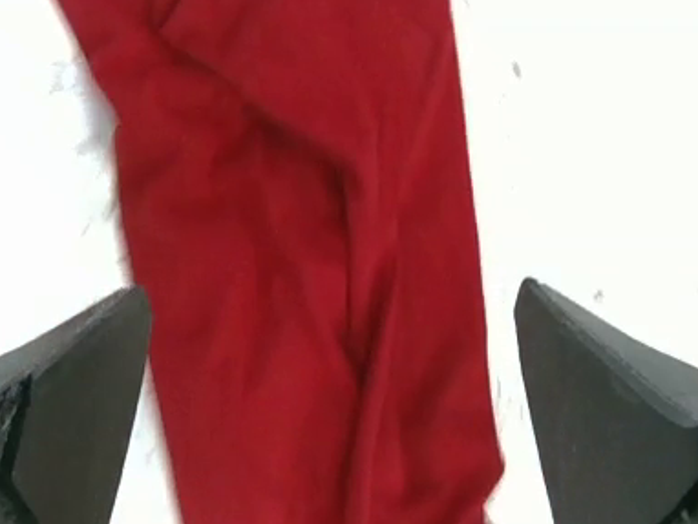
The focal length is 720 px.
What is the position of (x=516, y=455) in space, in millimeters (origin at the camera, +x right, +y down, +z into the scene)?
(108, 125, 476)

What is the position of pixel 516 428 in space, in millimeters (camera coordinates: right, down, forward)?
(108, 107, 474)

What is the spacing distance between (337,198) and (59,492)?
30.6cm

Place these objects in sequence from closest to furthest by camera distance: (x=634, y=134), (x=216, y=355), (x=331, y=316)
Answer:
(x=216, y=355), (x=331, y=316), (x=634, y=134)

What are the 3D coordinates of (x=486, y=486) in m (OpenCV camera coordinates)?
(0.084, 0.137, 0.450)

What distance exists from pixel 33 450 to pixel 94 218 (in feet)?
0.915

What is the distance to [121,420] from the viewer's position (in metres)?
0.133

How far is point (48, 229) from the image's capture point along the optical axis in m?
0.347

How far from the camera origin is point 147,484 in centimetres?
38.0

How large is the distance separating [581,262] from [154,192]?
0.285 meters

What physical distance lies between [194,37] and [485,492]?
0.317 metres

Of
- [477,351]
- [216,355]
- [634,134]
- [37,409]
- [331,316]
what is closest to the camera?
[37,409]

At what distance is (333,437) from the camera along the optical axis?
1.337 feet

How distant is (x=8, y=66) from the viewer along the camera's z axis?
33.1 centimetres

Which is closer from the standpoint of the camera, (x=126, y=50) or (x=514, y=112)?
(x=126, y=50)

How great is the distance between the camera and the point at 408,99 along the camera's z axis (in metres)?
0.411

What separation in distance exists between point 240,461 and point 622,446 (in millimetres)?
320

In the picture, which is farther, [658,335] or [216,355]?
[658,335]

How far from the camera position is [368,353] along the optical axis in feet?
1.354

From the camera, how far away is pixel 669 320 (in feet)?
1.705

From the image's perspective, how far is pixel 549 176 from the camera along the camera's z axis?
0.464m

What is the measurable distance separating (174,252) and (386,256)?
0.394 feet
